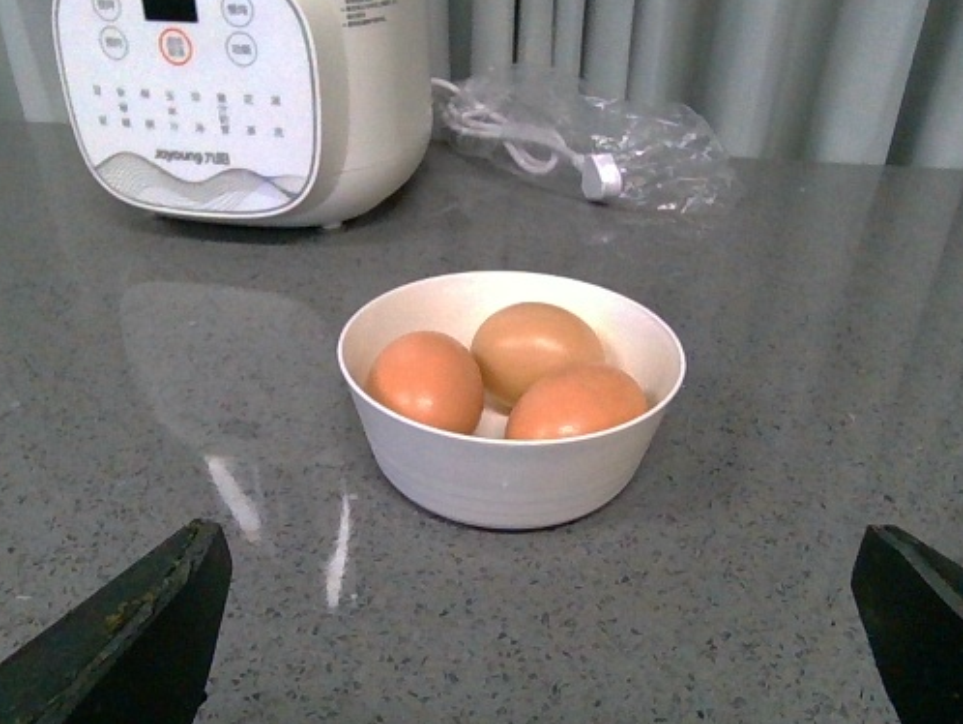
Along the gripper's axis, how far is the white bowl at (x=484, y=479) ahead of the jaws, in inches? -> Around 4.2 inches.
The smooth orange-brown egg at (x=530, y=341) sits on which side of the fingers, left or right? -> Right.
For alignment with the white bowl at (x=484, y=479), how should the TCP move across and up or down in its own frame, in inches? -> 0.1 inches to the left / 2.8 inches down.
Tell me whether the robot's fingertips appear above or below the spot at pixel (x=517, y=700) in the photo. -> Above.
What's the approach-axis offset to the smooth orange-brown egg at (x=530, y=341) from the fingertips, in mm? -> Around 172 millimeters.
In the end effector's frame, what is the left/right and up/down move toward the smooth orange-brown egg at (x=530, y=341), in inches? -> 0.6 inches to the right / 2.4 inches down.
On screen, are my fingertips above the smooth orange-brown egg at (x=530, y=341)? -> No.
